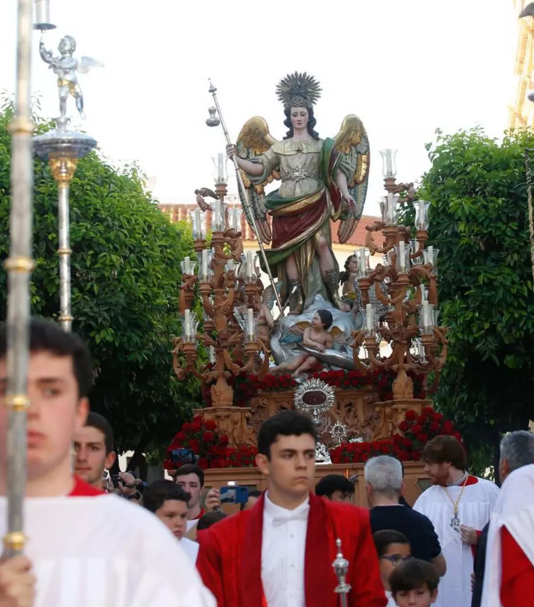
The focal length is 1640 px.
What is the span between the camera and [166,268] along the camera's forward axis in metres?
28.7

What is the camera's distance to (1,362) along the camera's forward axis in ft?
14.5

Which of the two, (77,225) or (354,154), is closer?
(354,154)

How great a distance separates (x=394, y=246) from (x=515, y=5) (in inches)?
1392

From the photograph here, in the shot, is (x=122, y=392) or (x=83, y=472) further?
(x=122, y=392)

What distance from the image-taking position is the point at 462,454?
34.4 ft

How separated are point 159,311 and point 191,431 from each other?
32.3 ft

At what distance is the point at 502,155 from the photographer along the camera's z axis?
85.2 ft

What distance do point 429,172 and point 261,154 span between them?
271 inches

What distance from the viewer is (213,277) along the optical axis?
18.0 metres

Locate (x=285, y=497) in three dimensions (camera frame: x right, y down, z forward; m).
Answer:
(0.08, 0.80, 6.74)

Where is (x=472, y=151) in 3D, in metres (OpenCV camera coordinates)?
(3.26, -2.42, 26.03)

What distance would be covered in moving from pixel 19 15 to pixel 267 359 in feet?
46.5

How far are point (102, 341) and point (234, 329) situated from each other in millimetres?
7704

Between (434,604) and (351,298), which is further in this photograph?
(351,298)

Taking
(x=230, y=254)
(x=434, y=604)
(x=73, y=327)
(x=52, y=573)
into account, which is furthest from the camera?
(x=73, y=327)

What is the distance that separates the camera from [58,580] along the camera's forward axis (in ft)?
14.2

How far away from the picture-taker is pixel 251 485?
17321 mm

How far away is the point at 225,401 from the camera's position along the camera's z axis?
18.1 metres

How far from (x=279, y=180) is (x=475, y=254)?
235 inches

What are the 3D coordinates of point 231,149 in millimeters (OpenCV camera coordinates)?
(-429, -1836, 19548)

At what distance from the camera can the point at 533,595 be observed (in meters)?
6.58

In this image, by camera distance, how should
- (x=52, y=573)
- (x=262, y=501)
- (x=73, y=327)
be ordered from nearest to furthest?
(x=52, y=573) < (x=262, y=501) < (x=73, y=327)
